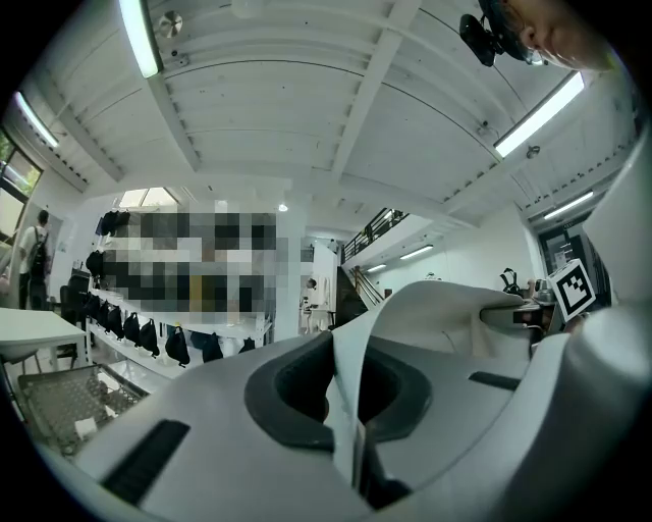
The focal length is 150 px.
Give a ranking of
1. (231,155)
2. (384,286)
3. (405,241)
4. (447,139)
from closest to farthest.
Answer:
(447,139) < (231,155) < (405,241) < (384,286)

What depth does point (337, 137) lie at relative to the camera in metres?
1.39

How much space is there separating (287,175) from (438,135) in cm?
177.0

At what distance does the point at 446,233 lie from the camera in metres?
3.35

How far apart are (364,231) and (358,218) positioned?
2324 mm

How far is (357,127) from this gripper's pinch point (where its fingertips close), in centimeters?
162.7

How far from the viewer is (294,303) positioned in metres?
1.41

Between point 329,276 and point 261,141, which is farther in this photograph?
point 329,276

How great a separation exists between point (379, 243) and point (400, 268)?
1422 millimetres

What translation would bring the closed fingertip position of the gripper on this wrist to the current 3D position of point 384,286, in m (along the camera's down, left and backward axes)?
(1.086, -2.259, -5.774)

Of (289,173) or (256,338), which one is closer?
(256,338)

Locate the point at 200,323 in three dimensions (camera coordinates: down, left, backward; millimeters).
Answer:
(419, 818, -777)

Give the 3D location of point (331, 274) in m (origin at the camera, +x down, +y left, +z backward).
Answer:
(0.385, -0.090, -3.625)

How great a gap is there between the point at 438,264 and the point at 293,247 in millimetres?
3884

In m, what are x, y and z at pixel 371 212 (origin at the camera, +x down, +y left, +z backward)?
(-2.345, -2.214, -7.500)

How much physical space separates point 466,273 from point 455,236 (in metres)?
0.95

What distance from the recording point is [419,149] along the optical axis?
1385mm

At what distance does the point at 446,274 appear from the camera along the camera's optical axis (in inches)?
130.13

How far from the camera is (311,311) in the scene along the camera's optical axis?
10.590 feet

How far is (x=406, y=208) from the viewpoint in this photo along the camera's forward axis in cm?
213.2

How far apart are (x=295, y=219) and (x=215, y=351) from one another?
4.466 ft

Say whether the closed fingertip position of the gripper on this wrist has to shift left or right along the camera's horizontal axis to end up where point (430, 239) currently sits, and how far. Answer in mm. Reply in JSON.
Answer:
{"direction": "right", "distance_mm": 2781}

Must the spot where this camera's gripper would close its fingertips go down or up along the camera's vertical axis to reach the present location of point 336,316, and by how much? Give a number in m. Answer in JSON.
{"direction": "down", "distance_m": 1.196}

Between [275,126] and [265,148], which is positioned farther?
[265,148]

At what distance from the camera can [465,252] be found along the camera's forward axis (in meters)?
2.84

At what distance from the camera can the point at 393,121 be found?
1133 millimetres

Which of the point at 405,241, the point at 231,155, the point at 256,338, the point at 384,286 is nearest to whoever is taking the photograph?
the point at 256,338
